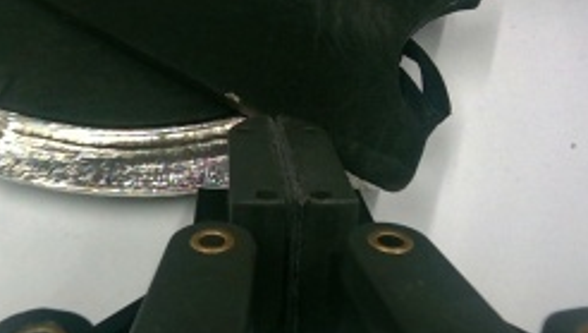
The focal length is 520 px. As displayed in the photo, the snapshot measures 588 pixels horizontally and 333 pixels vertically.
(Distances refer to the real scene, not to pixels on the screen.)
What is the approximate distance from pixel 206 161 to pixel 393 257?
0.050 m

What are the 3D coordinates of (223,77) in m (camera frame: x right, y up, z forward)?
(-0.016, 0.020, 0.117)

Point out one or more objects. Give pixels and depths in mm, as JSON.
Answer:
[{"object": "black fold-out stand", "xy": [271, 5], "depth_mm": 131}]

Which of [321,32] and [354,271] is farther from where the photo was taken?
[321,32]

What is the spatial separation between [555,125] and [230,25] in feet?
0.275

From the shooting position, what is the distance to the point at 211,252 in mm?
71

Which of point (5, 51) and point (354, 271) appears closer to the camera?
point (354, 271)

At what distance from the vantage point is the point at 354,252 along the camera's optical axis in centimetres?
7.1

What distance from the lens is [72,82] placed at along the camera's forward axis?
11.8 cm

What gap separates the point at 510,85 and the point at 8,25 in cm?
13.1

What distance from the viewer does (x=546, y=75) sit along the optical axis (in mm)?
143

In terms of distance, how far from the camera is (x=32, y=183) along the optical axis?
10.7 cm

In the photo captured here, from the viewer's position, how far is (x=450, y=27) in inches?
5.88

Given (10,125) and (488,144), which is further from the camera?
(488,144)

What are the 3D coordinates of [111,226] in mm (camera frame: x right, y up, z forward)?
(-41, -13, 112)

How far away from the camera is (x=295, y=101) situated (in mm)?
112

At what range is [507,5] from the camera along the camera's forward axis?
0.505 feet

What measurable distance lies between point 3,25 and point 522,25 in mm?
139
